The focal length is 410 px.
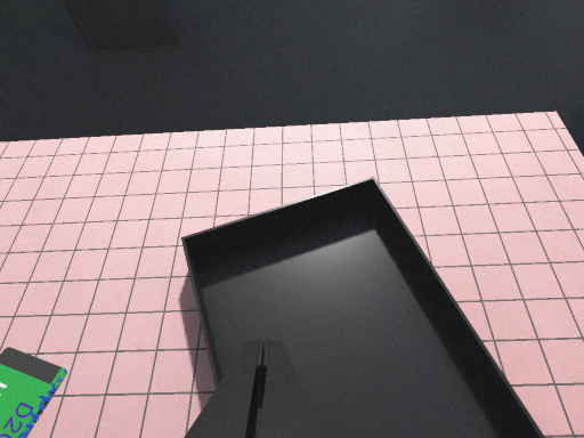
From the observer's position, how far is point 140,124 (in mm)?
1604

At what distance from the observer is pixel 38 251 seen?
0.338 meters

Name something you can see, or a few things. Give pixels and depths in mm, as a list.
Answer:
- tray (351, 319): 282 mm

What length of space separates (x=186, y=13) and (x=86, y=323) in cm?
217.5

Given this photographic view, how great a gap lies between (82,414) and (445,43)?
6.381 feet

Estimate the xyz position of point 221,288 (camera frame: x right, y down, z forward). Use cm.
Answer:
(-5.2, 5.1, 30.3)

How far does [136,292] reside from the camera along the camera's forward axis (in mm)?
309

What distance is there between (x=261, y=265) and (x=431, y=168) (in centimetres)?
17.5

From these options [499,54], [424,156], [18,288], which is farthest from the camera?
[499,54]

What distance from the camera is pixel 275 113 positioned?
1590 mm

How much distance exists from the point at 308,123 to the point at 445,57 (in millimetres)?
696

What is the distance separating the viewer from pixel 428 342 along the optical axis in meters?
0.269

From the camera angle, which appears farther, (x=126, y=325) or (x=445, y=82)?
(x=445, y=82)

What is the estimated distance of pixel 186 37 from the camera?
1.971 meters

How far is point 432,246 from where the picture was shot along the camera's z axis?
31.6 centimetres

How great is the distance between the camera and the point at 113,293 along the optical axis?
31.0 centimetres

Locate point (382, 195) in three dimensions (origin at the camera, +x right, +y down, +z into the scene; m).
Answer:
(0.069, -0.018, 0.312)

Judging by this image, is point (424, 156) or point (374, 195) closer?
point (374, 195)
